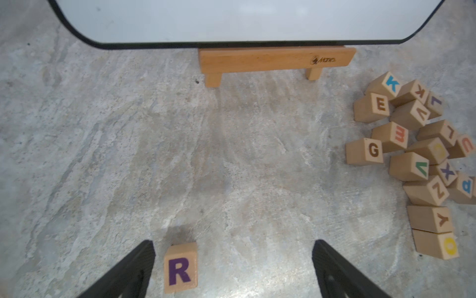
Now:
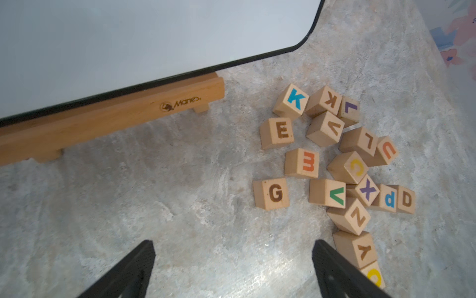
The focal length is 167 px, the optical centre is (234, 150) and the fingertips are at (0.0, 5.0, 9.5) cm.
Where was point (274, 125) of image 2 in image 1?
[374, 98]
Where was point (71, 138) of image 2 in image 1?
[257, 65]
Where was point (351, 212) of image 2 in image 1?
[433, 185]
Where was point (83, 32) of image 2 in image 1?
out of view
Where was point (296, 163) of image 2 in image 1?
[389, 133]
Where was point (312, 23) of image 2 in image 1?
[423, 23]
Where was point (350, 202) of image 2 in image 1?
[431, 177]
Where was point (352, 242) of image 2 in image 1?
[432, 209]
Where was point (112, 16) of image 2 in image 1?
out of view
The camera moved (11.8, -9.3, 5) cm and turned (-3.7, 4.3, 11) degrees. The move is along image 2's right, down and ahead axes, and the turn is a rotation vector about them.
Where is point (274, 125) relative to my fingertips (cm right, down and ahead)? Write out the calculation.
Same point in image 1: (374, 98)
Lens distortion: small
With the camera's turn undone = (374, 98) rotated by (3.7, -4.3, -11) degrees = (344, 65)
Disparity in x = 344 − 274 = 70 px
Pixels from centre = 344 − 234 = 110 px
Depth = (focal length × move right − pixels from centre × move ahead) / disparity = (167 × 11.8 − 110 × 5) / 70 = (1970.6 − 550) / 70 = 1420.6 / 70 = 20.3 cm
Right of the camera ≈ 4.8 cm
Down from the camera ≈ -2.9 cm
Offset = (right, down, depth) − fingertips = (4.8, -2.9, 20.3) − (0.0, 5.0, 9.5) = (4.8, -7.9, 10.8) cm
If I closed now, would that point be between the fingertips? no
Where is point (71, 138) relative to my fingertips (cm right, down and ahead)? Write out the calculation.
Same point in image 1: (257, 65)
Lens distortion: small
With the camera's turn undone = (257, 65) rotated by (3.7, -4.3, -11) degrees = (227, 50)
Disparity in x = 227 − 71 = 156 px
Pixels from centre = 227 − 234 = -7 px
Depth = (focal length × move right − pixels from centre × move ahead) / disparity = (167 × 11.8 − (-7) × 5) / 156 = (1970.6 − (-35)) / 156 = 2005.6 / 156 = 12.9 cm
Right of the camera = (x − centre x) × depth / focal length = (71 − 234) × 12.9 / 167 = -12.6 cm
Down from the camera = (y − centre y) × depth / focal length = (138 − 150) × 12.9 / 167 = -0.9 cm
Offset = (right, down, depth) − fingertips = (-12.6, -0.9, 12.9) − (0.0, 5.0, 9.5) = (-12.6, -5.9, 3.4) cm
If I closed now, would that point be between the fingertips? no
